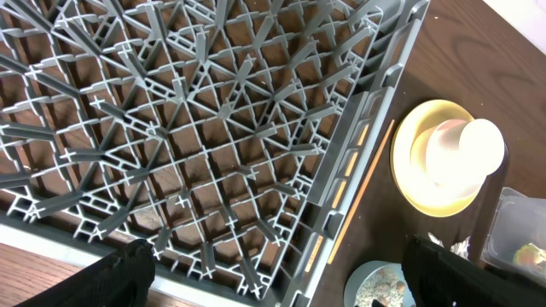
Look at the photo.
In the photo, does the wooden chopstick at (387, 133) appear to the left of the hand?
no
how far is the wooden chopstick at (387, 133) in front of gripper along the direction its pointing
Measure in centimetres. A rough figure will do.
33
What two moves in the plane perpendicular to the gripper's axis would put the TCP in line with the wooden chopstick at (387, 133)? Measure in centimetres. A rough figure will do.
17 right and 9 down
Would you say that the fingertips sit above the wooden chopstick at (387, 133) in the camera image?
no
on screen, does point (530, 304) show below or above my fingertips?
below
